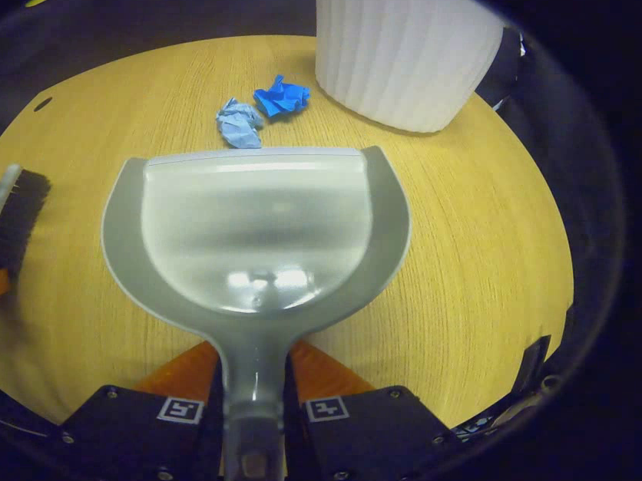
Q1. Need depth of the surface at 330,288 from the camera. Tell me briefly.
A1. Depth: 15.7 centimetres.

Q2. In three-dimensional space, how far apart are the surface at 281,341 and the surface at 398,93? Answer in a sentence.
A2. The distance is about 24.3 centimetres.

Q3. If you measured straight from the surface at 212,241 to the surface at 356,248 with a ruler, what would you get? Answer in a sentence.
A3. They're about 9.9 centimetres apart.

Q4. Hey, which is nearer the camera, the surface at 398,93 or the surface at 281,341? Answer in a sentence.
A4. I'd say the surface at 281,341.

